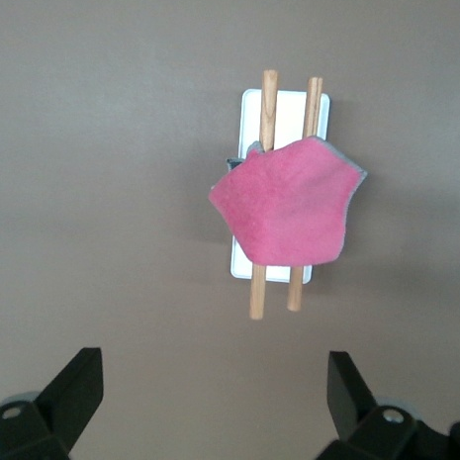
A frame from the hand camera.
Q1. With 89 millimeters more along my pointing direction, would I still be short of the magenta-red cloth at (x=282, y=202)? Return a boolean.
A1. True

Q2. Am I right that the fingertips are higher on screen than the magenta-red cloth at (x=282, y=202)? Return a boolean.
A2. False

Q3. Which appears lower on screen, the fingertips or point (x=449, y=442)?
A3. Point (x=449, y=442)

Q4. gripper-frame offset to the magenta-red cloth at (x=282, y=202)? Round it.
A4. Right: 5 centimeters, up: 7 centimeters, forward: 20 centimeters

